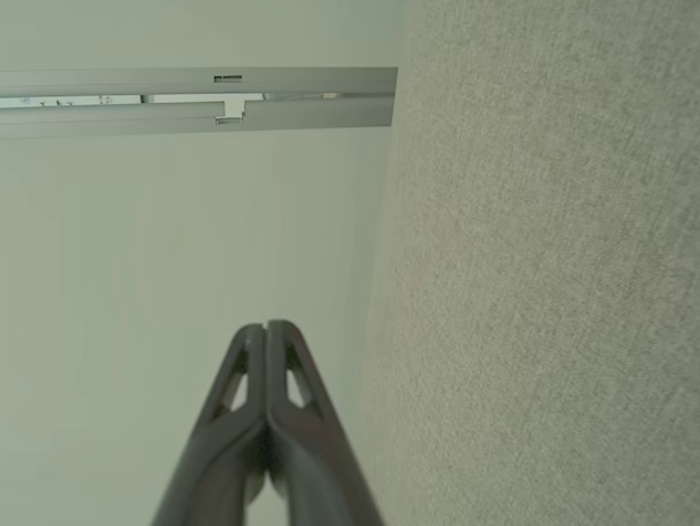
(1) Tell me the distance between the camera and point (599, 402).
Solution: 203 millimetres.
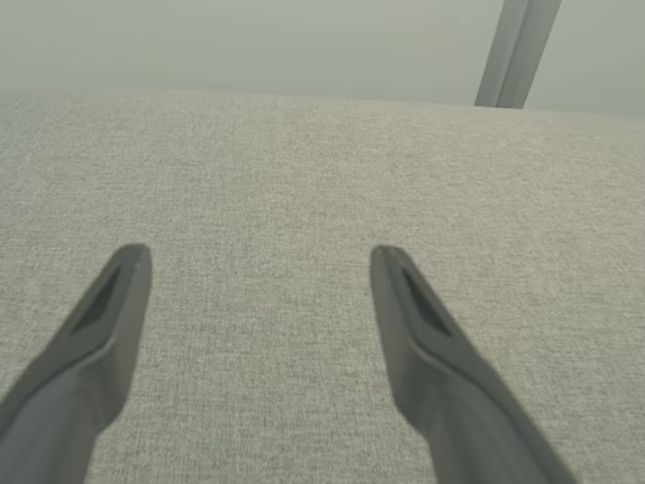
(2) Tell me the distance between the camera and point (176, 343).
Solution: 221 millimetres.
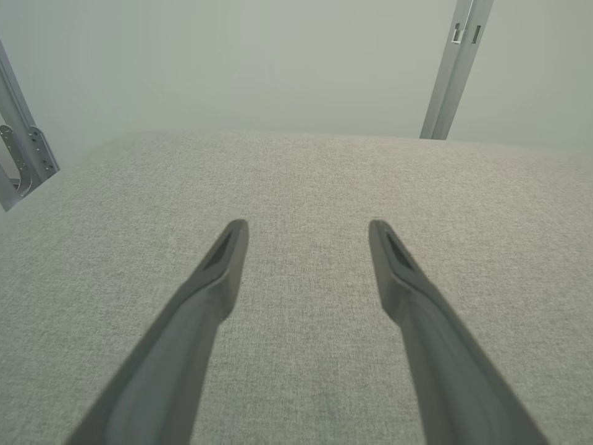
(3) Tell me the distance between the camera and point (353, 307).
Solution: 203 millimetres.
